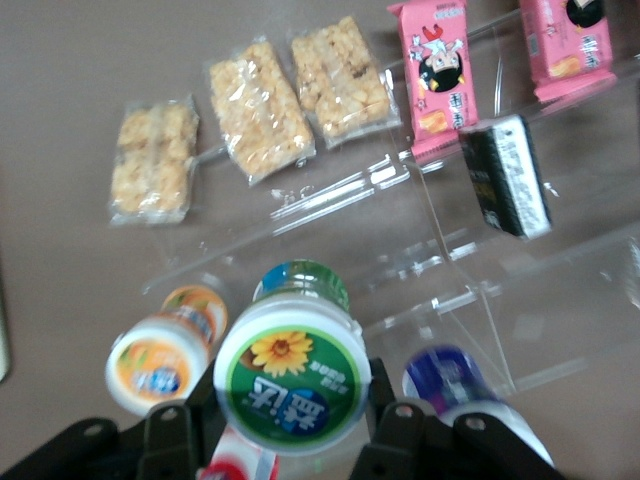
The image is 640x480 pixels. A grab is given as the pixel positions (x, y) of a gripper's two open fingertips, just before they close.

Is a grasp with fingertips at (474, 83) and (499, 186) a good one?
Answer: No

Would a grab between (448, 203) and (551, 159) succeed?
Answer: Yes

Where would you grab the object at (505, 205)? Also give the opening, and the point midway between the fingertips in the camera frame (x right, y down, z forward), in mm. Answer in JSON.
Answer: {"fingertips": [[442, 176], [549, 159]], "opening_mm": 73, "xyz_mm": [116, -49, 260]}

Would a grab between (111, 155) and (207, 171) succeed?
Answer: Yes

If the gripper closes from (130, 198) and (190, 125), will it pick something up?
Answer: No

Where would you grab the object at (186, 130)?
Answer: [[110, 159], [208, 162]]

